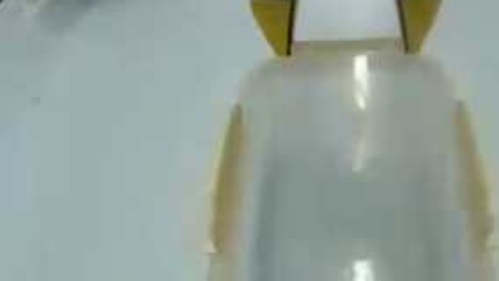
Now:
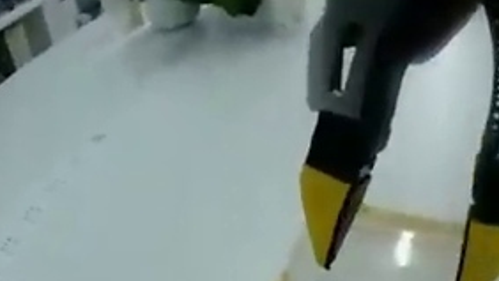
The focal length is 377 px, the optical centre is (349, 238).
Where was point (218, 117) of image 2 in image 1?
[146, 35]
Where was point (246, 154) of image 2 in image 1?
[182, 57]
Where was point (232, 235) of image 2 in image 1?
[188, 128]
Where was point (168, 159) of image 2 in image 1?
[110, 88]
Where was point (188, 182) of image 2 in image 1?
[134, 99]
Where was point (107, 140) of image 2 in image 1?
[47, 97]
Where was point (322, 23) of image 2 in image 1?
out of view
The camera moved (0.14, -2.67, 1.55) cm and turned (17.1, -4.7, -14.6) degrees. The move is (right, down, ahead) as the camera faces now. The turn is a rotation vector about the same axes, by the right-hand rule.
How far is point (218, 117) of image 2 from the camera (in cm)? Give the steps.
Match in image 1: (146, 35)
Lens distortion: too large to triangulate
Estimated depth ≈ 38.1 cm
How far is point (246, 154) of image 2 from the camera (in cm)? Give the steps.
Match in image 1: (182, 57)
Lens distortion: too large to triangulate
Estimated depth ≈ 33.9 cm
